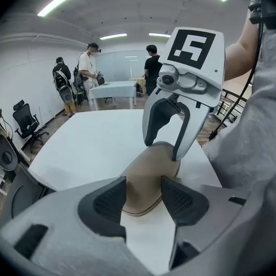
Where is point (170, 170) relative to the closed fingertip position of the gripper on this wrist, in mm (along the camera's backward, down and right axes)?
(5, -6, 27)

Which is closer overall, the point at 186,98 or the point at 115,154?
the point at 186,98

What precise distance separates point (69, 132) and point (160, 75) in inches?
14.71

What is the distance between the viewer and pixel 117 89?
47.53 inches

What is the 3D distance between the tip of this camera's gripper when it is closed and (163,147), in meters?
0.053

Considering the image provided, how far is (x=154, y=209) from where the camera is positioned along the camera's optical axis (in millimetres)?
110

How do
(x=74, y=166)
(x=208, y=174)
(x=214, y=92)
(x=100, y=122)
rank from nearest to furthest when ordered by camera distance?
(x=214, y=92)
(x=208, y=174)
(x=74, y=166)
(x=100, y=122)

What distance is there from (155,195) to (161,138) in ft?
0.588

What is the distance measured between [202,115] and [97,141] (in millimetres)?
269

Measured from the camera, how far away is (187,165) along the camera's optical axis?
17.1 centimetres

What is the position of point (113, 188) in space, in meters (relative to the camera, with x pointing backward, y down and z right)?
(-0.067, 0.046, -0.022)

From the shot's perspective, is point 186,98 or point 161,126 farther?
point 161,126

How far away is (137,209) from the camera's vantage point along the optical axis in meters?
0.084

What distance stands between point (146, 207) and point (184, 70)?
17.9cm

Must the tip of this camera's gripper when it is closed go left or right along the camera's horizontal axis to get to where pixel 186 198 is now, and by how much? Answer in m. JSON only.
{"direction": "right", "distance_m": 0.019}

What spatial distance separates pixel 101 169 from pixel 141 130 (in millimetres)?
174

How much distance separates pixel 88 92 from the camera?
1363 millimetres

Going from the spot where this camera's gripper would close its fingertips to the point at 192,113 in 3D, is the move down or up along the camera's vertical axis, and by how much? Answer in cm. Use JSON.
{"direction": "up", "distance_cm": 8.6}

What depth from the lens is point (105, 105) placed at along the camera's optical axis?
260.8 cm

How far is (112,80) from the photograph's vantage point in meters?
3.947

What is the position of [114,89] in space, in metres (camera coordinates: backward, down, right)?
(-1.206, -0.799, -0.396)

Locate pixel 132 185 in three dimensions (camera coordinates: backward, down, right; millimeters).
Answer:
(-97, 61, -8)

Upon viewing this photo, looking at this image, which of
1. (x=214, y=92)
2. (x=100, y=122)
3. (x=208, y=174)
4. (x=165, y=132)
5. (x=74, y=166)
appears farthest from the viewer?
(x=100, y=122)

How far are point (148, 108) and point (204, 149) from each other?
0.846 feet

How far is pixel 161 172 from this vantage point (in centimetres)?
10.2

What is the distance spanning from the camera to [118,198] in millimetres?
71

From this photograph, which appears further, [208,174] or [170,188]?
[208,174]
